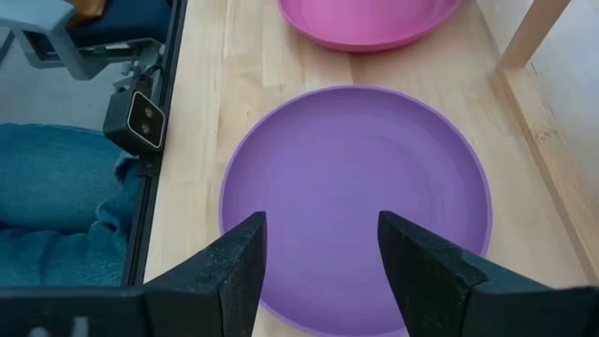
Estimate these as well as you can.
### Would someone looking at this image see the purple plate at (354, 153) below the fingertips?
No.

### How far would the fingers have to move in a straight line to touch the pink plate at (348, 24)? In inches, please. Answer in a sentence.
The straight-line distance between the gripper tips and the pink plate at (348, 24) is 11.2 inches.

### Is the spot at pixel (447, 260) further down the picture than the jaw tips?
Yes.

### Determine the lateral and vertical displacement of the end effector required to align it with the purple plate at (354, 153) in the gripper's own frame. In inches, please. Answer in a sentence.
The in-plane displacement from the gripper axis to the purple plate at (354, 153) amounts to 1.5 inches to the right and 0.8 inches down.

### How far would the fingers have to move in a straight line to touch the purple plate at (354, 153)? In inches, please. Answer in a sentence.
The straight-line distance between the gripper tips and the purple plate at (354, 153) is 6.3 inches.

